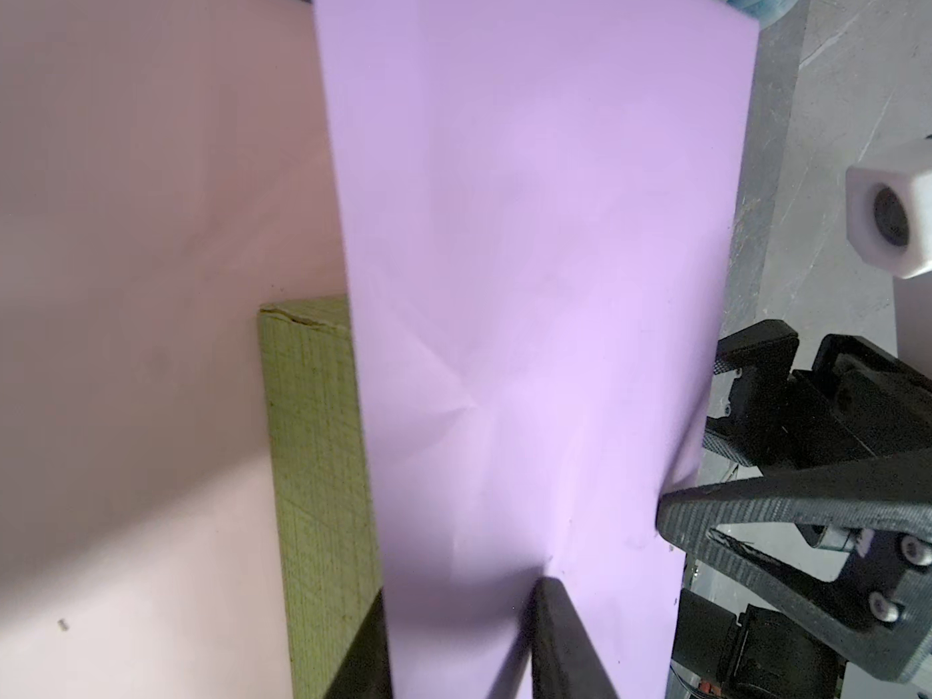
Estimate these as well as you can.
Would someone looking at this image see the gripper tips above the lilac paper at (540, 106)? no
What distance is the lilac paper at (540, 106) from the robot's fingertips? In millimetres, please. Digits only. 89
